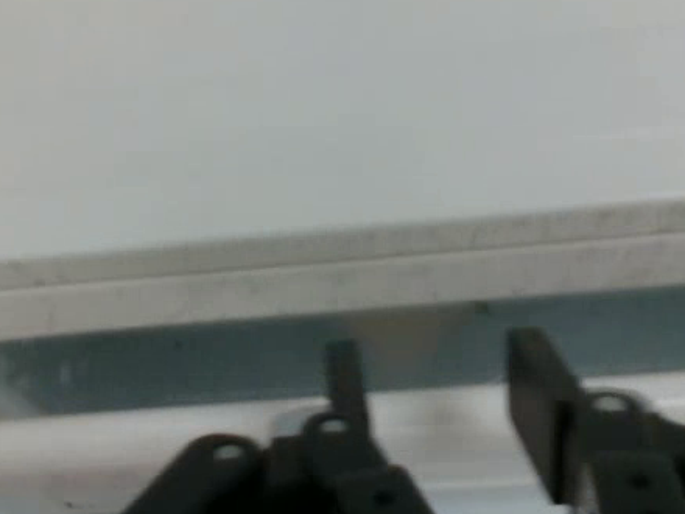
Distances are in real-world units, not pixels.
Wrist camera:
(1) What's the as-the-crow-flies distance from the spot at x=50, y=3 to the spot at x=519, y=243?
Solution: Looks like 161mm.
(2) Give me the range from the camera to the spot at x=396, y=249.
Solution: Maybe 249mm.
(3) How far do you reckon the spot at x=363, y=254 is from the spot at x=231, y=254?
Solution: They're about 35mm apart.
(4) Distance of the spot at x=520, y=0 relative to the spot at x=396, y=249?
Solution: Around 82mm.
